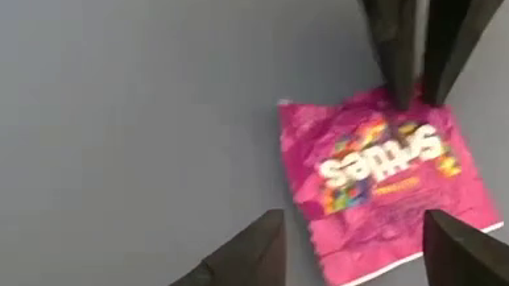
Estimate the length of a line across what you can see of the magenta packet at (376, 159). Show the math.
Physical span ≈ 6.8 cm
Opposite edges: (352, 99), (416, 258)
Span in pixels = √((416 - 352)² + (258 - 99)²) = 171 px
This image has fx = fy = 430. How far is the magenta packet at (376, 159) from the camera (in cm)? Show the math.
Depth = focal length × physical span / span in pixels = 430 × 6.8 / 171 = 17.1 cm
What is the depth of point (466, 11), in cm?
15.5
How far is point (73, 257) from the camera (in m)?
0.136
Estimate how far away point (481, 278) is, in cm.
7.5
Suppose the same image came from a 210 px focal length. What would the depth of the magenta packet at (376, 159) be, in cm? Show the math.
Depth = focal length × physical span / span in pixels = 210 × 6.8 / 171 = 8.4 cm
